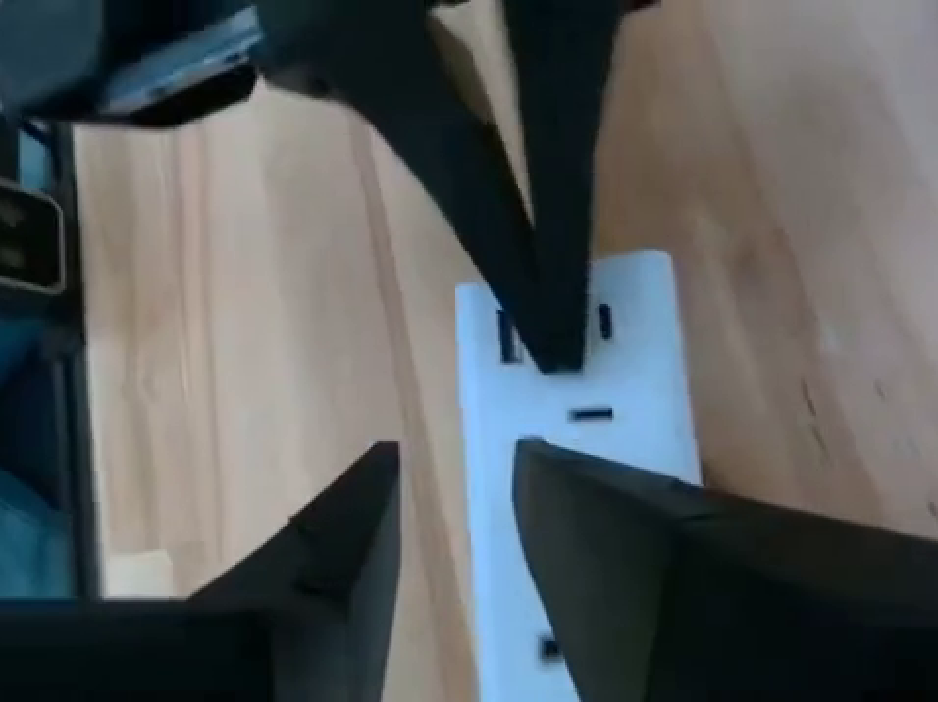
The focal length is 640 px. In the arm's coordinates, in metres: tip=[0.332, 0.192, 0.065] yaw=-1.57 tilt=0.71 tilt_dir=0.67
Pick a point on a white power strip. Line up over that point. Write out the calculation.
White power strip: at (609, 410)
Where the gripper would land: (493, 465)
Offset right in the picture ≈ 0.022 m
Offset up in the picture ≈ 0.011 m
Picture right, in the arm's axes = (cos(yaw), sin(yaw)) = (cos(-1.57), sin(-1.57)) = (0.001, -1.000)
Picture up, in the arm's axes = (-sin(yaw), cos(yaw)) = (1.000, 0.001)
Move = offset right * picture right + offset up * picture up = 0.022 * (0.001, -1.000) + 0.011 * (1.000, 0.001) = (0.011, -0.022) m
Goal = tip + move = (0.332, 0.192) + (0.011, -0.022) = (0.343, 0.170) m
Distance to move = sqrt(0.011^2 + (-0.022)^2) = 0.025 m
Lined up before the move (within 0.02 m)? 0.025 >= 0.02, so no
